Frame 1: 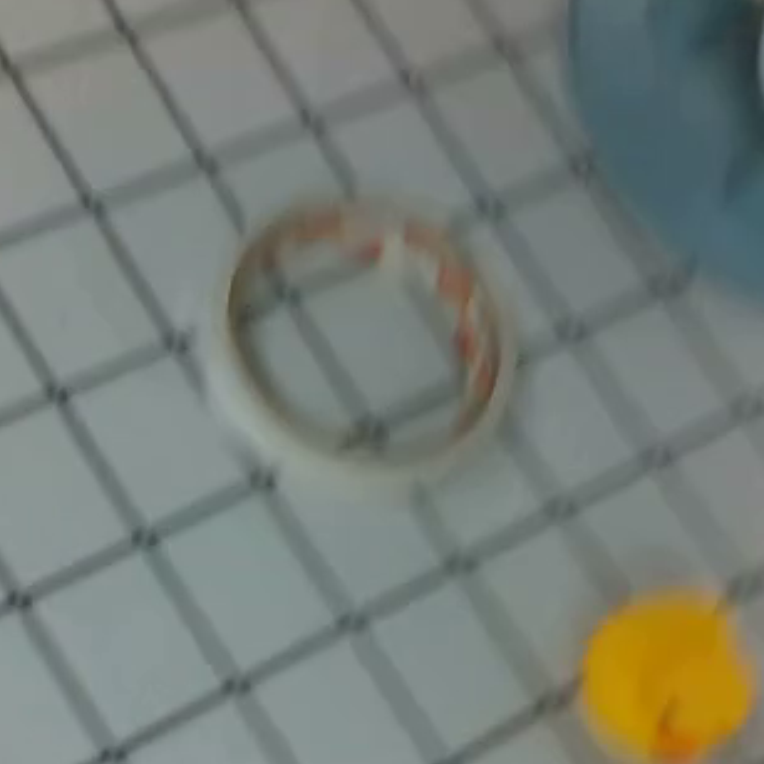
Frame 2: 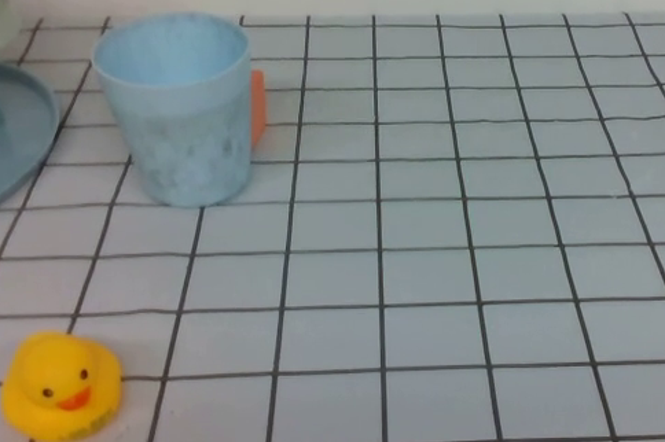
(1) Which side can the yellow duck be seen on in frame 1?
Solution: right
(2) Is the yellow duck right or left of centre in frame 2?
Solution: left
